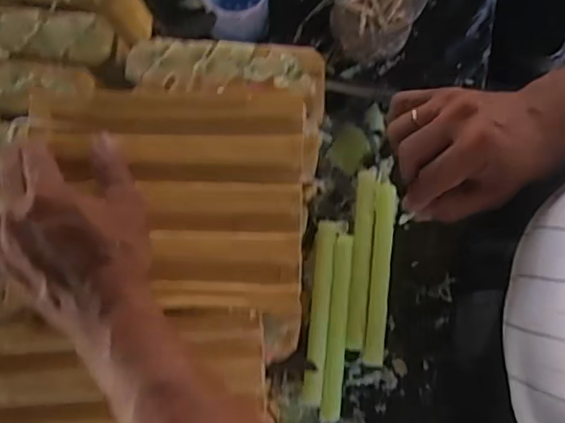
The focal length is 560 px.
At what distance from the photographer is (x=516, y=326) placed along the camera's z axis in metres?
0.380

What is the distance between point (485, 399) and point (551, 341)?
0.338 metres

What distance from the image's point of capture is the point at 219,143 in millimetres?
439

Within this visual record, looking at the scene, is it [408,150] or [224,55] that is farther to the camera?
[224,55]

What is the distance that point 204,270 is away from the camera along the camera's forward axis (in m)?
0.431

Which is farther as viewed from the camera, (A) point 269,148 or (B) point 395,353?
(B) point 395,353

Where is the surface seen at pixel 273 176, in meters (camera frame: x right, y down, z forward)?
(-0.006, -0.028, 0.433)

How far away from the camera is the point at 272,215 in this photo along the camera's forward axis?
0.430 metres

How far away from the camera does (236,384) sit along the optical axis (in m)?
0.420

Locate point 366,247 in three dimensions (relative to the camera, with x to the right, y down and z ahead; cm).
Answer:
(9.8, 4.1, 64.5)

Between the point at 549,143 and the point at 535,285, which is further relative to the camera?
the point at 549,143

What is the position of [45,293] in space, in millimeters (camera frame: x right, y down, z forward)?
(-154, 53, 384)

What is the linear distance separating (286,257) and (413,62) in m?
0.366

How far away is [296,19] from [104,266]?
1.470 ft

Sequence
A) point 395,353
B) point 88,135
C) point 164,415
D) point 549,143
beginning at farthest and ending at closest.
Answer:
point 395,353
point 88,135
point 549,143
point 164,415

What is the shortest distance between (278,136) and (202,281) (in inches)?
4.87

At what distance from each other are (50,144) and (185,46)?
135 millimetres

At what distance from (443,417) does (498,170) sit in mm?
349

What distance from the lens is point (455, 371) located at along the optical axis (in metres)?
0.635

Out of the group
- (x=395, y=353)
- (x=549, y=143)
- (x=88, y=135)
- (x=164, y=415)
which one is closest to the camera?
(x=164, y=415)

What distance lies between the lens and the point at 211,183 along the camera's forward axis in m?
0.436

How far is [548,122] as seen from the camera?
1.293ft

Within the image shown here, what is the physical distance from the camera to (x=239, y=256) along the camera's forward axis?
42.8 centimetres
